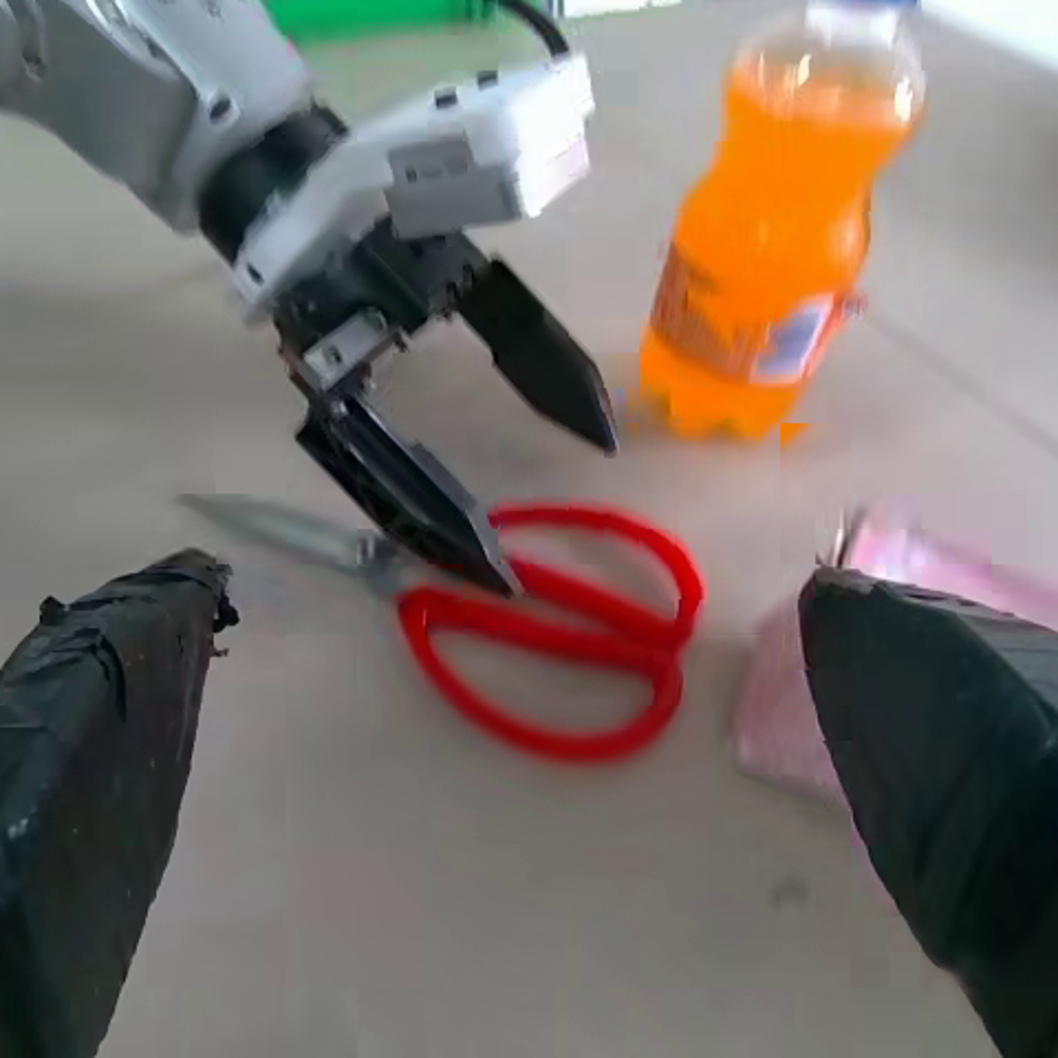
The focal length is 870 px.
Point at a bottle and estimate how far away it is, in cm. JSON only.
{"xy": [827, 89], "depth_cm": 23.6}
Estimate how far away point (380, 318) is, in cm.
23.1
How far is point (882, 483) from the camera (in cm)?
29.4
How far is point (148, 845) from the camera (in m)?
0.08
